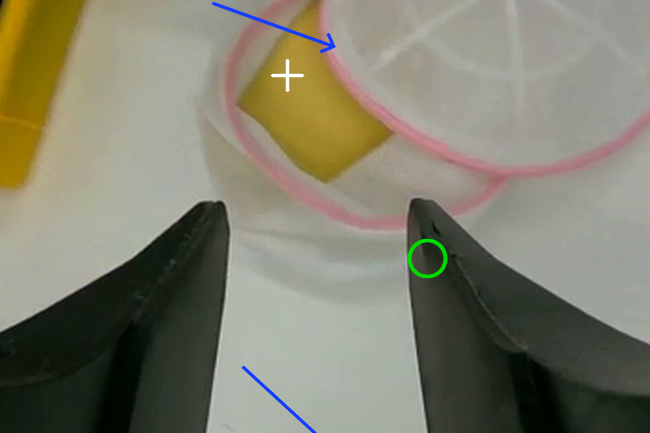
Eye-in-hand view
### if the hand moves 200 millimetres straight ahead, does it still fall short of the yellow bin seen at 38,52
yes

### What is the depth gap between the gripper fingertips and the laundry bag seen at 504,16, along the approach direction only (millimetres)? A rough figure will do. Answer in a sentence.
Along the gripper's pointing direction, the laundry bag seen at 504,16 lies ahead of the fingertips by 157 millimetres.

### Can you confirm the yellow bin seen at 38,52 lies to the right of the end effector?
no

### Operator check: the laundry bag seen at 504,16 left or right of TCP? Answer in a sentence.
With the gripper as reference, the laundry bag seen at 504,16 sits to the right.

